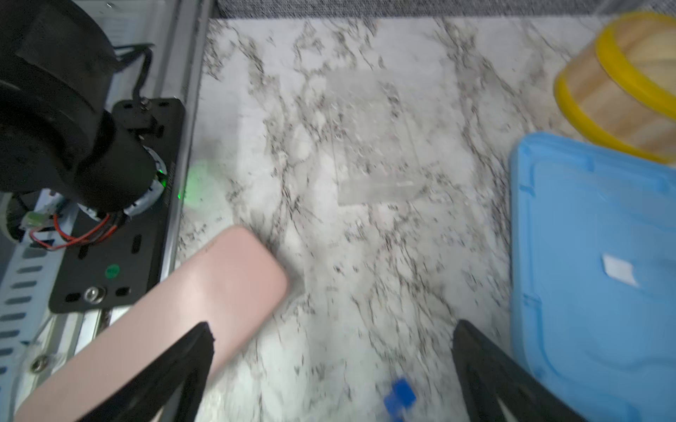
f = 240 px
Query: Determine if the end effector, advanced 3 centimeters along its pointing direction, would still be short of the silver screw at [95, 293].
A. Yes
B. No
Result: A. Yes
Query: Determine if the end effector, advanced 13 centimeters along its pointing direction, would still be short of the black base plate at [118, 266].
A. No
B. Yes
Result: A. No
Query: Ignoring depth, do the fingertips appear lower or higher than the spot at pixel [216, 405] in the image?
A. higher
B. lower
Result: A. higher
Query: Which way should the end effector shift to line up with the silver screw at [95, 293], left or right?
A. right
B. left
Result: B. left
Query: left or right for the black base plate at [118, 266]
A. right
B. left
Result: B. left
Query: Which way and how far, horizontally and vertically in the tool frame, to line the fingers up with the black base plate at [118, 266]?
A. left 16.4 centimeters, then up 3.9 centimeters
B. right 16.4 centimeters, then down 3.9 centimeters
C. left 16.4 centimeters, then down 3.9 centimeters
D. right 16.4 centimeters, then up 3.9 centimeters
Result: C. left 16.4 centimeters, then down 3.9 centimeters
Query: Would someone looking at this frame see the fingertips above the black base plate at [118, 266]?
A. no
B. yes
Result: A. no
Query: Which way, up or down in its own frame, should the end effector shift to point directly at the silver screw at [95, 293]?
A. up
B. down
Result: B. down
